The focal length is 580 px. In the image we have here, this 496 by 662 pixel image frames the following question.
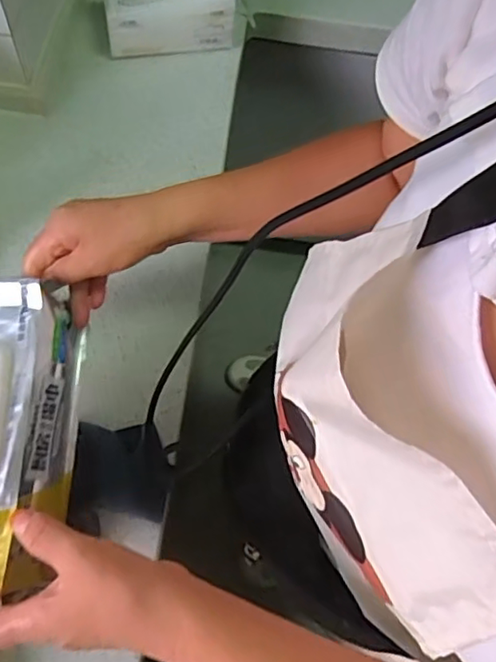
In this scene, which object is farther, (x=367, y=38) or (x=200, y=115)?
(x=367, y=38)

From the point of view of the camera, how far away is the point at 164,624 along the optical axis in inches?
12.42

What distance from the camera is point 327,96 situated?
101.0 centimetres

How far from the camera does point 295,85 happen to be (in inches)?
38.36

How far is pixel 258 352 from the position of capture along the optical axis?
1.395 metres

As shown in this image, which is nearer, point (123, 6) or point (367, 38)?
point (123, 6)

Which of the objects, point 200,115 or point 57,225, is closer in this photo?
point 57,225

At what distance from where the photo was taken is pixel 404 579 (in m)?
0.272

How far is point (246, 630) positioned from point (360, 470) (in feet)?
0.396

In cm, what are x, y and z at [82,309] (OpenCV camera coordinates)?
(-13.5, -2.0, 45.5)

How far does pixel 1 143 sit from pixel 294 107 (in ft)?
1.801

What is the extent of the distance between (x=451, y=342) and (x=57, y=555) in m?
0.235

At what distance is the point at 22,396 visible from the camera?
1.304 feet

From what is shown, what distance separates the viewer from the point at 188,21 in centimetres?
68.1

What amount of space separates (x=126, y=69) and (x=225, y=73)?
0.132 m

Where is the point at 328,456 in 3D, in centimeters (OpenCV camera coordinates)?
(3.8, 5.9, 29.6)

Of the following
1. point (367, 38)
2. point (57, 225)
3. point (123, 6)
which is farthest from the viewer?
point (367, 38)

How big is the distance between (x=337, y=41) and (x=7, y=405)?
712mm

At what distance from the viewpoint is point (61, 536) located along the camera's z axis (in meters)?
0.327

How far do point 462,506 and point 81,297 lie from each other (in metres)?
0.319

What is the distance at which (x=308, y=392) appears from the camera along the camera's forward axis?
0.294 m

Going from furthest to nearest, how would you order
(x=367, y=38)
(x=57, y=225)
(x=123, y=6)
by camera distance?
(x=367, y=38) → (x=123, y=6) → (x=57, y=225)

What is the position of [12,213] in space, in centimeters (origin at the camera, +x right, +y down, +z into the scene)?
(-27.1, -13.7, 62.7)
